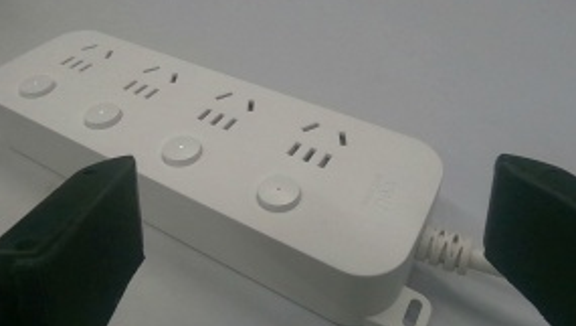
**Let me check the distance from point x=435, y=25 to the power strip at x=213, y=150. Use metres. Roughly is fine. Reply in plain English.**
The estimated distance from the power strip at x=213, y=150 to point x=435, y=25 is 0.21 metres.

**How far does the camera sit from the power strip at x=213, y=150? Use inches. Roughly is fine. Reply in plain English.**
In camera coordinates, the power strip at x=213, y=150 has a depth of 6 inches.

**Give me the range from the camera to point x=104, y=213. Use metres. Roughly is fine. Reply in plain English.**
Relative to the camera, point x=104, y=213 sits at a depth of 0.08 metres.

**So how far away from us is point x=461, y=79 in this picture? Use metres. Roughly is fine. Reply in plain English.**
From the lens, point x=461, y=79 is about 0.26 metres away.

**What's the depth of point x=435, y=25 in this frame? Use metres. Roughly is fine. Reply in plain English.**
Looking through the camera, point x=435, y=25 is about 0.30 metres away.

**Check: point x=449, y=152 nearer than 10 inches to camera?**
yes

